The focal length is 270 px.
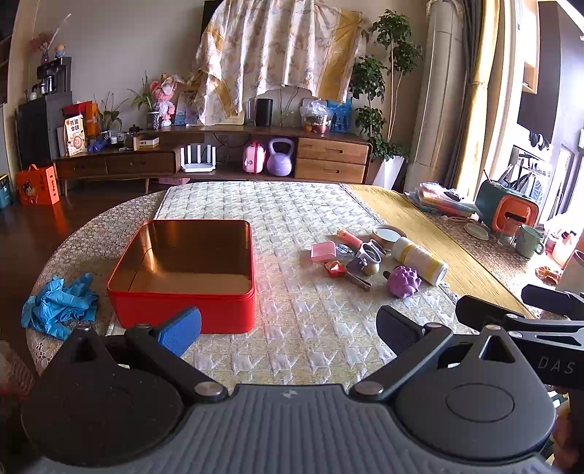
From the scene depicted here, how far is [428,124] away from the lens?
1.664 meters

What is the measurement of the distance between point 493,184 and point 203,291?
2.682ft

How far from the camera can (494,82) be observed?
1.226 m

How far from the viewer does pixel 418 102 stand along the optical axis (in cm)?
172.2

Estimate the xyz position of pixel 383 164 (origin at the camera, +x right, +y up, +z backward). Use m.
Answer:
(0.668, 0.559, -1.805)

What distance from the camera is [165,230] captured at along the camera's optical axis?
1.380 ft

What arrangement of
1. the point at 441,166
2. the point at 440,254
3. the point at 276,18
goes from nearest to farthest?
the point at 440,254
the point at 276,18
the point at 441,166

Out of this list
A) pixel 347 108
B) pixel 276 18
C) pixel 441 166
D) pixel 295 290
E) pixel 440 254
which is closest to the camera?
pixel 295 290

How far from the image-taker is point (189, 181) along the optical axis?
80.37 inches

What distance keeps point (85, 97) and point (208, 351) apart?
98.45 inches

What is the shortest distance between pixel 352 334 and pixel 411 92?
2026 millimetres

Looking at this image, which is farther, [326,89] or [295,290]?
[326,89]

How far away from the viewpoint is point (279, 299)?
0.375 m

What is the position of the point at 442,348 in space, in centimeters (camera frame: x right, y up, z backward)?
(5.0, -3.4, -7.4)

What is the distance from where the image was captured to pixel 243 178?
1797mm

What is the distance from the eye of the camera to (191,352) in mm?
281

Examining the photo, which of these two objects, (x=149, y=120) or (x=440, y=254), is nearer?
(x=440, y=254)

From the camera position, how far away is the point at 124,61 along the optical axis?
1503mm

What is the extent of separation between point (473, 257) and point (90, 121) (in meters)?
2.559

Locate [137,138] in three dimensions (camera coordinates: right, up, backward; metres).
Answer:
(-1.064, 0.736, -1.599)

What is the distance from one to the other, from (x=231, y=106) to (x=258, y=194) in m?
1.369

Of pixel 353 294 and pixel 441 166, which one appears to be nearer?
pixel 353 294

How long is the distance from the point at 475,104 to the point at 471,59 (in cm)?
34.6
